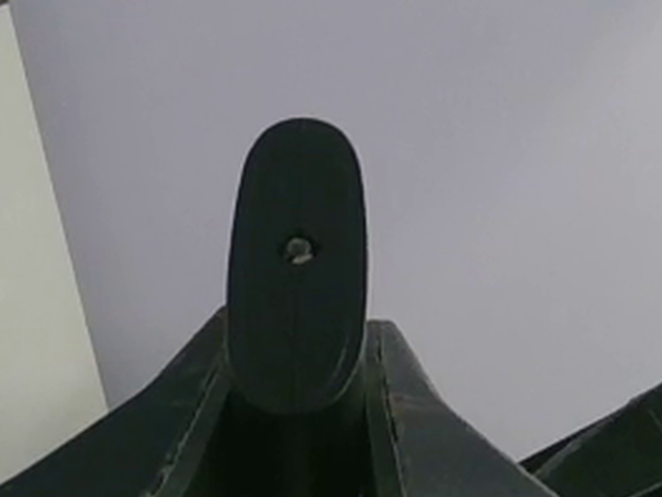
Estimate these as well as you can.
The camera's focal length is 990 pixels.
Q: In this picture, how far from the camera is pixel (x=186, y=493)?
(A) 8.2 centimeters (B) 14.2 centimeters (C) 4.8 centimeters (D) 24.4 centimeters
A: A
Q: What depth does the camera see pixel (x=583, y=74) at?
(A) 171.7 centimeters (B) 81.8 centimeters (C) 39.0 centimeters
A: B
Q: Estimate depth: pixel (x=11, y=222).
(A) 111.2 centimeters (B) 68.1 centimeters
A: B
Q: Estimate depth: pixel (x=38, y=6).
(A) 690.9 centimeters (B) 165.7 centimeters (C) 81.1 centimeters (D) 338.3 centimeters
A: C
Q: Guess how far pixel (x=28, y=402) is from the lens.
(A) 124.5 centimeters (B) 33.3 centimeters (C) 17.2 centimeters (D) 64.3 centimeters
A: D
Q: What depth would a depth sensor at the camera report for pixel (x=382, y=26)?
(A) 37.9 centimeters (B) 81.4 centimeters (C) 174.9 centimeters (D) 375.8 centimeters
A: B
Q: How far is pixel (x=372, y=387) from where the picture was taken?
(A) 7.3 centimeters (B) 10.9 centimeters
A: B
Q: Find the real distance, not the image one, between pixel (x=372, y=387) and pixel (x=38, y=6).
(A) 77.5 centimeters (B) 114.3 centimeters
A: A
